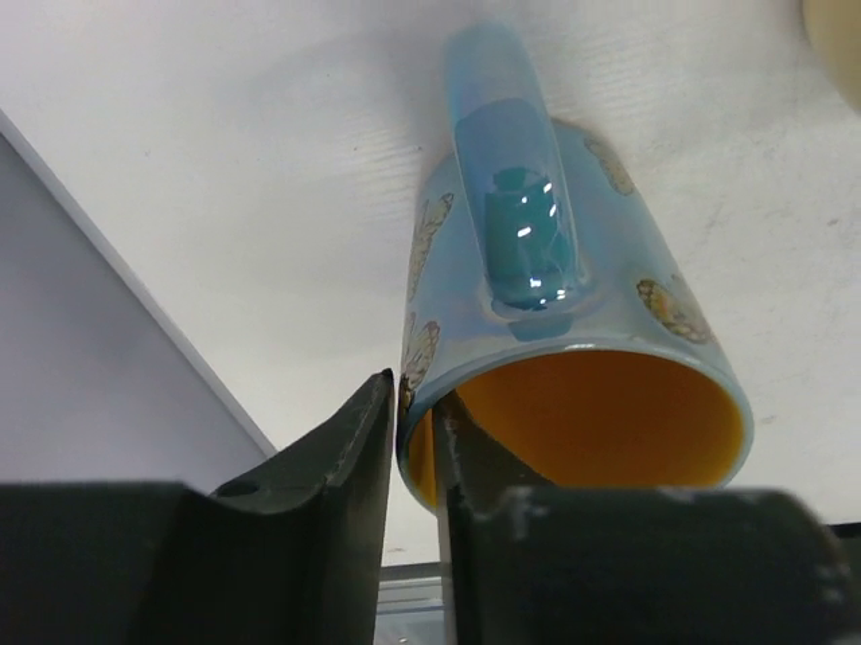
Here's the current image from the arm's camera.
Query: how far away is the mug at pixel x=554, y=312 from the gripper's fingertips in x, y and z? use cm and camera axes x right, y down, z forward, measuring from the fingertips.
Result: (3.0, -2.0, -4.6)
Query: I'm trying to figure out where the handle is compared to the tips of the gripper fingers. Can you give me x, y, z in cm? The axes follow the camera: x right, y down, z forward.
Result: (1.9, -4.9, -5.6)
